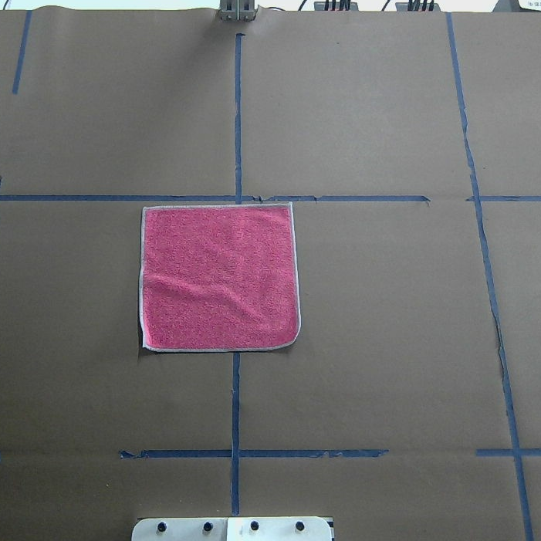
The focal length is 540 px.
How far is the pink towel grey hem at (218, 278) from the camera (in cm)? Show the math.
Edges: (217, 204), (220, 351)
True span ≈ 24.0 cm
Span in the image = sqrt((220 - 217)^2 + (351 - 204)^2) = 147 px
Depth = focal length * true span / span in the image = 540 * 24.0 / 147 = 88.2 cm
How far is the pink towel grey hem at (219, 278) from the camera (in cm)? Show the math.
Edges: (140, 279), (298, 276)
True span ≈ 24.7 cm
Span in the image = sqrt((298 - 140)^2 + (279 - 276)^2) = 158 px
Depth = focal length * true span / span in the image = 540 * 24.7 / 158 = 84.4 cm
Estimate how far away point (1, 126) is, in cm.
94.0
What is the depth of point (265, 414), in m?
0.78
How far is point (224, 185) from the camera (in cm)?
90.2
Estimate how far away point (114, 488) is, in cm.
73.7
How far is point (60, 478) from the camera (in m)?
0.74
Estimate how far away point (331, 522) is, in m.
0.72
